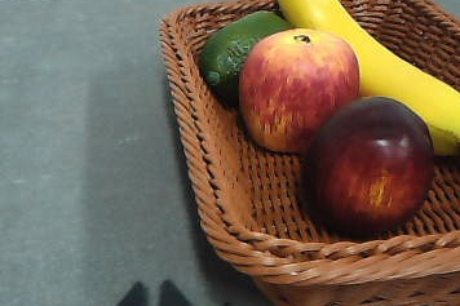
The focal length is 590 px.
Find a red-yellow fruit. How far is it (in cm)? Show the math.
Position in the image: (301, 72)
Endpoints: (248, 129), (338, 37)
Size in the image = sqrt((338 - 248)^2 + (129 - 37)^2) = 129 px
Physical size: about 7.3 cm
Depth = focal length * physical size / size in the image = 590 * 7.3 / 129 = 33.4 cm
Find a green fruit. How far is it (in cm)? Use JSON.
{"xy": [226, 48], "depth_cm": 38.7}
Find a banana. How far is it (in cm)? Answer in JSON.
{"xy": [309, 5], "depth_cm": 39.4}
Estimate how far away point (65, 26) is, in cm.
60.1
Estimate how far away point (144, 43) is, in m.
0.550
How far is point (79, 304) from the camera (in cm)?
27.8
